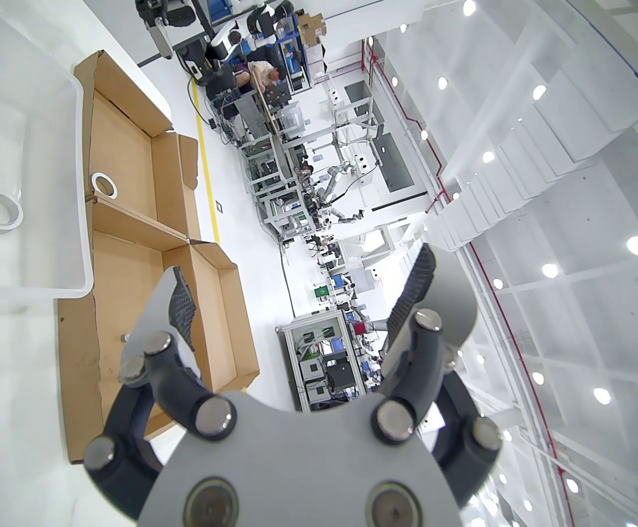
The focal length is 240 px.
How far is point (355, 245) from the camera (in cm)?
615.9
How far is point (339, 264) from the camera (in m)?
6.218
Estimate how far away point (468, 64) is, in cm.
370.3
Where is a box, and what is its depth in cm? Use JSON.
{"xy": [311, 26], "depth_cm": 348.2}
